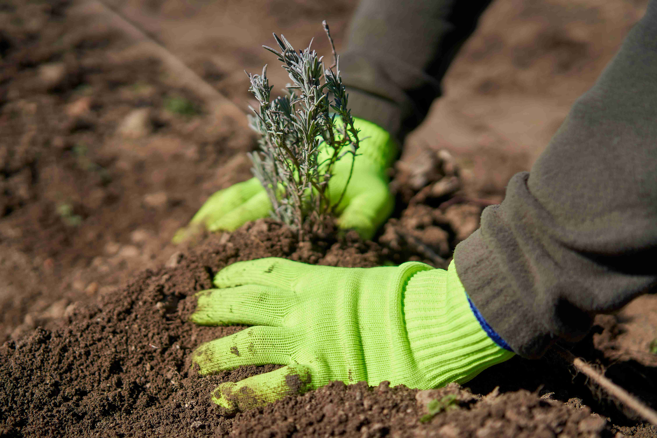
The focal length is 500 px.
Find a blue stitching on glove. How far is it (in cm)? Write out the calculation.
Position in the image: (488, 328)
Endpoints: (466, 294), (511, 352)
Apparent size = sqrt((511 - 466)**2 + (352 - 294)**2) = 73 px
Real size ~ 4.8 cm
Distance from the camera = focal length * real size / apparent size = 500 * 4.8 / 73 = 32.9 cm
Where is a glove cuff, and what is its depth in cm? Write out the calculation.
Position in the image: (447, 329)
Endpoints: (418, 273), (471, 377)
Apparent size = sqrt((471 - 418)**2 + (377 - 273)**2) = 117 px
Real size ~ 8.3 cm
Distance from the camera = focal length * real size / apparent size = 500 * 8.3 / 117 = 35.5 cm
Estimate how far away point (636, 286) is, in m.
0.278
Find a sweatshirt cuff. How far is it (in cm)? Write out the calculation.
Position in the image: (500, 299)
Endpoints: (460, 242), (539, 356)
Apparent size = sqrt((539 - 460)**2 + (356 - 242)**2) = 139 px
Real size ~ 8.8 cm
Distance from the camera = focal length * real size / apparent size = 500 * 8.8 / 139 = 31.7 cm
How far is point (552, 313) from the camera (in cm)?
29.3
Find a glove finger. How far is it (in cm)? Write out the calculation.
Position in the image: (243, 306)
Endpoints: (196, 309), (291, 303)
Apparent size = sqrt((291 - 196)**2 + (309 - 303)**2) = 95 px
Real size ~ 7.8 cm
Distance from the camera = focal length * real size / apparent size = 500 * 7.8 / 95 = 41.1 cm
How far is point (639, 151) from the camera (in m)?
0.277
